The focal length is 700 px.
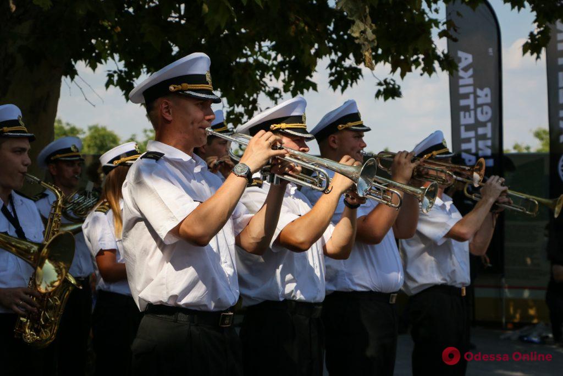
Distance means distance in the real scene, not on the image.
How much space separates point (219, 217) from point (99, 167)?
15.7 feet

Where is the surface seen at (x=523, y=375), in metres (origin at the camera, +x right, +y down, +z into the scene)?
(2.80, 2.16, 8.04)

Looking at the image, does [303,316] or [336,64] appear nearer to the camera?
[303,316]

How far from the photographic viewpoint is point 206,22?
5141 millimetres

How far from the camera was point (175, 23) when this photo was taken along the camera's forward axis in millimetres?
7043

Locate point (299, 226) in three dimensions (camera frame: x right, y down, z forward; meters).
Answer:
(0.10, 0.21, 3.78)

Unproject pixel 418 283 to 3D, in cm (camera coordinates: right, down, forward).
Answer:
(112, 78, 568)

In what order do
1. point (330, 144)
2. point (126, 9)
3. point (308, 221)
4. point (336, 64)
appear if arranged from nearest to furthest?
point (308, 221), point (330, 144), point (126, 9), point (336, 64)

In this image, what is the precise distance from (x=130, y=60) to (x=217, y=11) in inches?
138

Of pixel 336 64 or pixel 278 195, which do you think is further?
pixel 336 64

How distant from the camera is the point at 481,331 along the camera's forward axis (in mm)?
11383

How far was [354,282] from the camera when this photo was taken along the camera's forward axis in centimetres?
468

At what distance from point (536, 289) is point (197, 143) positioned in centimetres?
931

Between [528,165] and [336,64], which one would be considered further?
[528,165]

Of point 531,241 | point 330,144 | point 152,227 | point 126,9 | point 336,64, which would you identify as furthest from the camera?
point 531,241

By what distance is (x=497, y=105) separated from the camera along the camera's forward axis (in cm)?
1042

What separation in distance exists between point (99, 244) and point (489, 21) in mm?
7466

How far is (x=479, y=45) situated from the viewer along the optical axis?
10.4 metres

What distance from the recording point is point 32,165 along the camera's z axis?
274 inches

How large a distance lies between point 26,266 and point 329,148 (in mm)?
2244

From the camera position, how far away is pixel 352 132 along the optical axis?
16.5 feet

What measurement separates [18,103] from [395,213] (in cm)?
415

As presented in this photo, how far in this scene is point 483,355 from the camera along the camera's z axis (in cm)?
935
